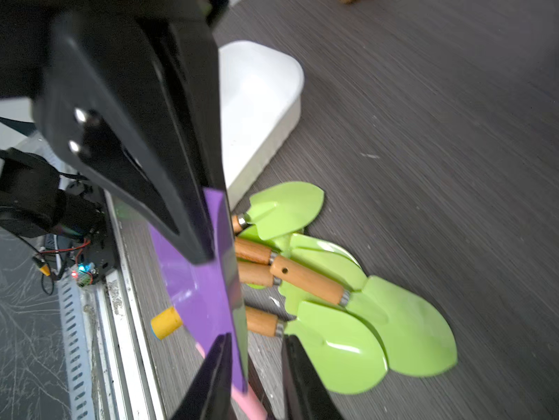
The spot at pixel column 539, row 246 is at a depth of 251 millimetres.
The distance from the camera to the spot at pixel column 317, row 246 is 280 millimetres.
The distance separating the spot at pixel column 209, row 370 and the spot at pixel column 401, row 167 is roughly 302 millimetres.
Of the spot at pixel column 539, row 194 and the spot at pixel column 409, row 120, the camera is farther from the spot at pixel column 409, row 120.
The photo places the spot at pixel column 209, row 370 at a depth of 75 millimetres.
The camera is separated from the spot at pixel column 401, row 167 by 304 millimetres.
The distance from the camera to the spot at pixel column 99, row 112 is 68 millimetres.
